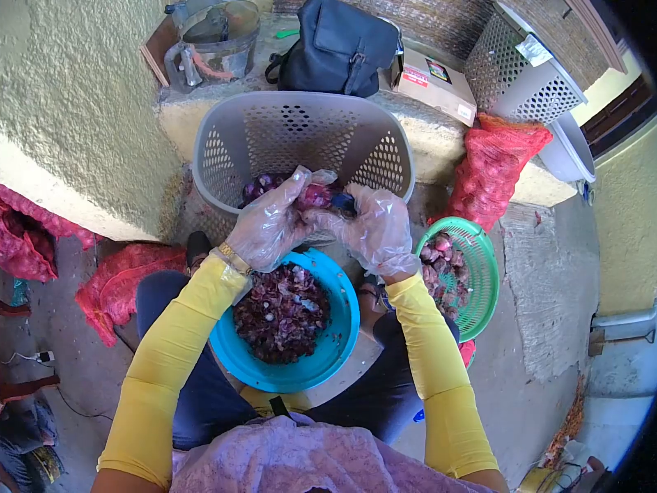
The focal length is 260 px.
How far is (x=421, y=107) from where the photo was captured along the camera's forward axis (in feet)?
2.125

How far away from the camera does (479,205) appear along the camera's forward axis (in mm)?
753

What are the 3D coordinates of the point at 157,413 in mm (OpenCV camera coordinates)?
(-188, 195, 194)

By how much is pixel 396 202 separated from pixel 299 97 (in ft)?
1.233

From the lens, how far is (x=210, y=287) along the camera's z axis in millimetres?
268

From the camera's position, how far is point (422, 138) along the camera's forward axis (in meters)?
0.715

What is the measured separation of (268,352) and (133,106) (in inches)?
29.82

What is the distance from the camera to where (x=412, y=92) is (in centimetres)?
58.8

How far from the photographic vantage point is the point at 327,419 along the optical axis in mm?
384

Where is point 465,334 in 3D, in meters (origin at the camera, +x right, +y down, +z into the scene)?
(0.369, 0.227, 0.575)

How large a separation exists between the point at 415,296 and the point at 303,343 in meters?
0.525

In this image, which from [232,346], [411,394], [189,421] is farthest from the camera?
[232,346]

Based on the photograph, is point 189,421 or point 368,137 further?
point 368,137

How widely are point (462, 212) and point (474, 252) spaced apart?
20.8 centimetres

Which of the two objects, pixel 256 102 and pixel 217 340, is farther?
pixel 217 340

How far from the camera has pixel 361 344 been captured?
2.744 feet

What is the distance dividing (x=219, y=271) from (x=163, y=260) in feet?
1.649

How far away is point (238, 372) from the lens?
1.849 feet

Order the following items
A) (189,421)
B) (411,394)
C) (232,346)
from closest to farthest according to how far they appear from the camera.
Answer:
(189,421)
(411,394)
(232,346)

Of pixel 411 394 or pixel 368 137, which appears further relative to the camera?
pixel 368 137

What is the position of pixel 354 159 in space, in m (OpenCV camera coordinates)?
(0.081, -0.257, 0.726)

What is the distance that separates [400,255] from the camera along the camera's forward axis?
0.322 m

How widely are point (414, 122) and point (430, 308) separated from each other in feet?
1.827
